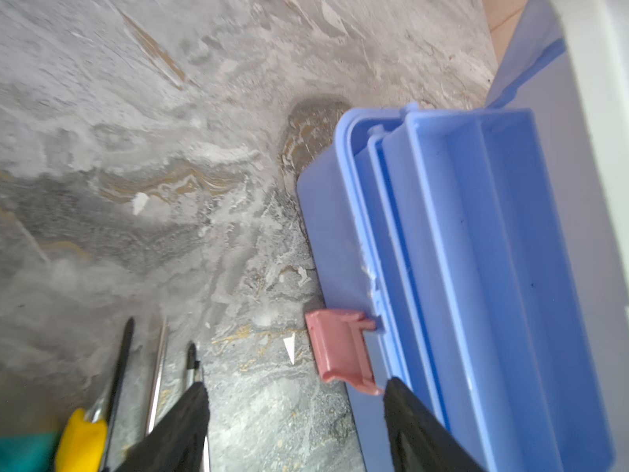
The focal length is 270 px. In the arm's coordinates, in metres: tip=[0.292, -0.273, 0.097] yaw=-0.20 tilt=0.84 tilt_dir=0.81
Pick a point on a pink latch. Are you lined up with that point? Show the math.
Pink latch: at (336, 327)
Spot straight below the gripper: (223, 356)
Offset right in the image ~ 0.065 m
Offset up in the image ~ 0.015 m
Image right, in the arm's axes = (cos(yaw), sin(yaw)) = (cos(-0.20), sin(-0.20)) = (0.980, -0.199)
Image up, in the arm's axes = (-sin(yaw), cos(yaw)) = (0.199, 0.980)
Move = offset right * image right + offset up * image up = 0.065 * (0.980, -0.199) + 0.015 * (0.199, 0.980) = (0.067, 0.002) m
New position = tip + move = (0.292, -0.273) + (0.067, 0.002) = (0.359, -0.271) m
Length of the move = sqrt(0.067**2 + 0.002**2) = 0.067 m
Lined up (within 0.02 m)? 0.067 >= 0.02, so no
